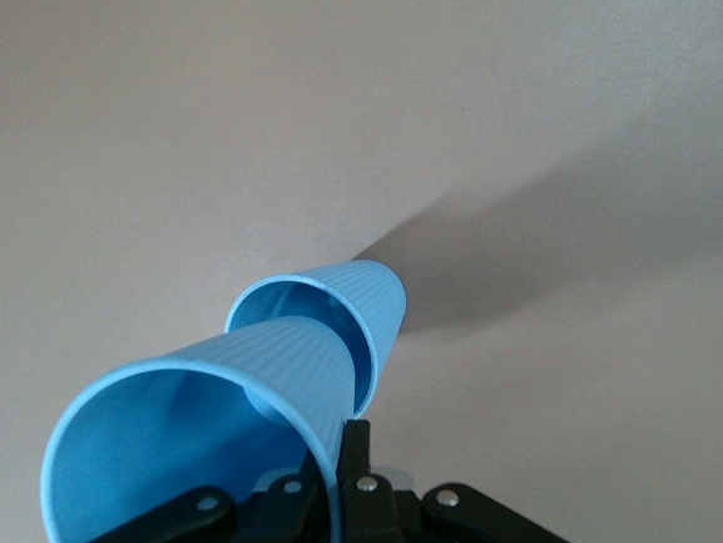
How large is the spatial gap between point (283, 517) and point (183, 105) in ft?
1.055

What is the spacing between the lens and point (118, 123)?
14.69 inches

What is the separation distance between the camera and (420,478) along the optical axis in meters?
0.355

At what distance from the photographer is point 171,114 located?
1.169ft

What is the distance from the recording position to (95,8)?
358 mm

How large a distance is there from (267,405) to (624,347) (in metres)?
0.213

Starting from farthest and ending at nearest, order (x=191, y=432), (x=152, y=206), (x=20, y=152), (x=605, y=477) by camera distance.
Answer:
(x=20, y=152) > (x=152, y=206) > (x=605, y=477) > (x=191, y=432)

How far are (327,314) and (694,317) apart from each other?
21.2cm

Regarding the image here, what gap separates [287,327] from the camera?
17.4 cm

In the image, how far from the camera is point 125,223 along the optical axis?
0.391 m

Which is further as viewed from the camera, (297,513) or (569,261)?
(569,261)

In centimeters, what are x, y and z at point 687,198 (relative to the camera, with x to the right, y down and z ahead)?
(17.9, -4.0, 25.9)

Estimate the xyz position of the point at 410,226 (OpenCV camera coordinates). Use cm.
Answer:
(3.2, -2.9, 31.6)

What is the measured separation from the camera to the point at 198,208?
36.6 cm

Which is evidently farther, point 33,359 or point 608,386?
point 33,359

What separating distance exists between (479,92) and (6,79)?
1.241ft

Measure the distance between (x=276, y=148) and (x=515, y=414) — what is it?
0.242 metres

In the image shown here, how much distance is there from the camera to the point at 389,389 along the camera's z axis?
347 mm

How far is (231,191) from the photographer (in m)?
0.354

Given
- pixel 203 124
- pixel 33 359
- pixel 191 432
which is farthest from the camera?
pixel 33 359

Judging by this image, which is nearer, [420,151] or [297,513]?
[297,513]

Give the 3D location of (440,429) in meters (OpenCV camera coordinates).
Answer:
(0.056, 0.111, 0.341)

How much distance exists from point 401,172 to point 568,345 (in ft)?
0.495
